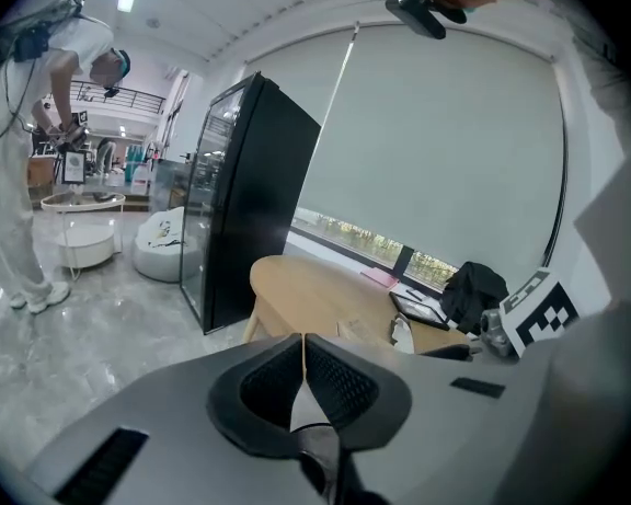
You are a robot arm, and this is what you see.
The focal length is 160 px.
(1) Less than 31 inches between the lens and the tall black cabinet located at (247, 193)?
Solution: yes
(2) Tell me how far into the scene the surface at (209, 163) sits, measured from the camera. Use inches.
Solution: Roughly 19.2 inches from the viewpoint.
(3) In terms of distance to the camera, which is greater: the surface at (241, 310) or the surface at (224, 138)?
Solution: The surface at (241, 310) is the more distant one.
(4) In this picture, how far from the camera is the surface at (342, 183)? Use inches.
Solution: It's 41.5 inches away.
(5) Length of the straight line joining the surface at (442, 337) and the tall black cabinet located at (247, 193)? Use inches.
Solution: Estimated: 30.7 inches.
